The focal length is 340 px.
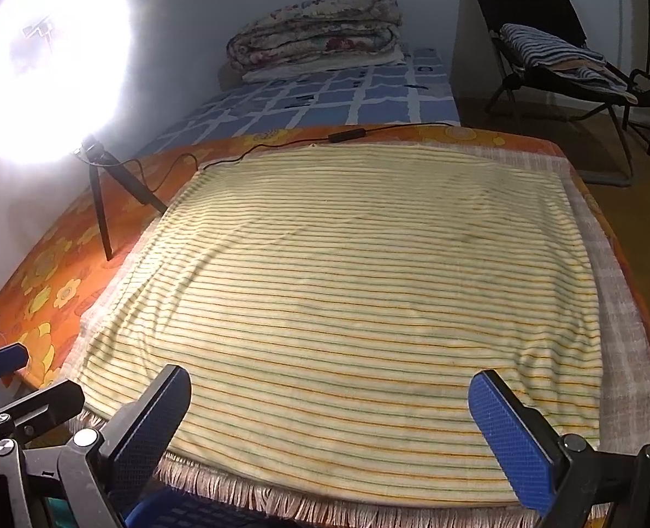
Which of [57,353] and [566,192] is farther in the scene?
[566,192]

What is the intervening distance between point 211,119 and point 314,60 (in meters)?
0.528

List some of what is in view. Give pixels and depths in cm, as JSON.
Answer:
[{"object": "striped blanket", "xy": [356, 304], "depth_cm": 31.0}]

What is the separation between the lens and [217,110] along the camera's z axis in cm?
106.5

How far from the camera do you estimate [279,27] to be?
3.631 ft

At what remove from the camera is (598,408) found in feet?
0.613

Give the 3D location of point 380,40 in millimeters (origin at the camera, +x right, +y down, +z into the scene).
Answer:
(217, -878, 1098)

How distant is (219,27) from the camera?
124.7 cm

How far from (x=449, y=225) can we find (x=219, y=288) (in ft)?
0.873

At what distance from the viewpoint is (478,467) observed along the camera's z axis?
0.189m

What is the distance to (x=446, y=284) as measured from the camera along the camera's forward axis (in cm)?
30.8

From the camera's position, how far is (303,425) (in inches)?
9.34

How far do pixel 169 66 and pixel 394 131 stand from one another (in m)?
1.044

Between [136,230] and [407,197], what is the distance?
442 millimetres

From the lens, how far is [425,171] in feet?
1.477

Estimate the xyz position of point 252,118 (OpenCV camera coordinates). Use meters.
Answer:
(-0.208, -0.416, 0.885)

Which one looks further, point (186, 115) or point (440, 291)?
point (186, 115)

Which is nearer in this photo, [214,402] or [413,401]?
[413,401]
